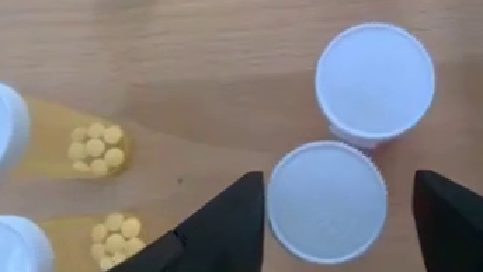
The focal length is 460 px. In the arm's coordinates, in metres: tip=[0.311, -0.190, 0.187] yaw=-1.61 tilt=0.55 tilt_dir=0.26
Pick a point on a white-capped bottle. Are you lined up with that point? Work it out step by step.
White-capped bottle: pixel (327, 226)
Spot straight below the gripper: (347, 188)
Error right in the image ≈ -0.003 m
Error up in the image ≈ -0.007 m
Image right, in the arm's axes = (cos(yaw), sin(yaw)) = (cos(-1.61), sin(-1.61)) = (-0.039, -0.999)
Image up, in the arm's axes = (-sin(yaw), cos(yaw)) = (0.999, -0.039)
Move = error right × image right + error up × image up = -0.003 × (-0.039, -0.999) + (-0.007) × (0.999, -0.039) = (-0.007, 0.003) m
Goal = tip + move = (0.311, -0.190) + (-0.007, 0.003) = (0.304, -0.187) m
Length of the move = √((-0.007)² + 0.003²) = 0.008 m
Lined up (within 0.02 m)? 0.008 < 0.02, so yes
